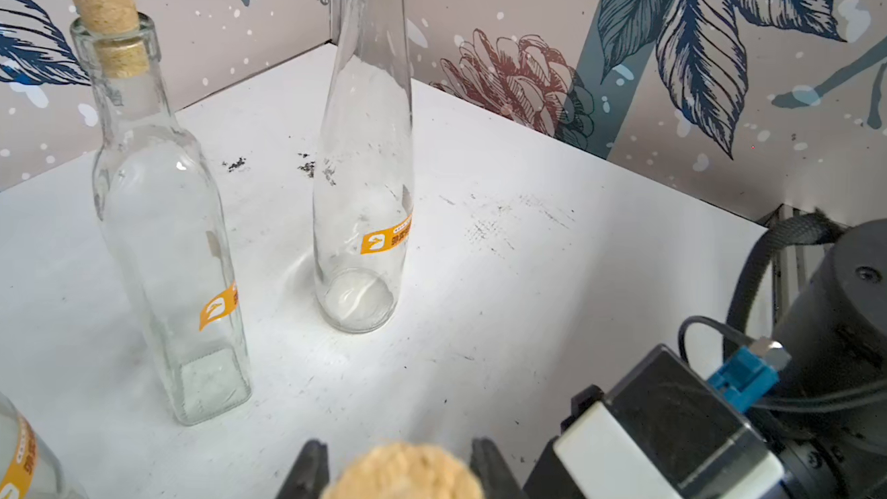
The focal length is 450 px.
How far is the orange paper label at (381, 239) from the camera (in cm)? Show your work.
Physical size ≈ 4.0 cm
Endpoints: (360, 249), (410, 227)
Size in pixels = √((410 − 360)² + (249 − 227)²) = 55 px
Depth = focal length × physical size / size in pixels = 450 × 4.0 / 55 = 32.7 cm
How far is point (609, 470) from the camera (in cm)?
12.9
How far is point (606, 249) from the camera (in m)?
0.499
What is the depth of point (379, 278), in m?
0.349
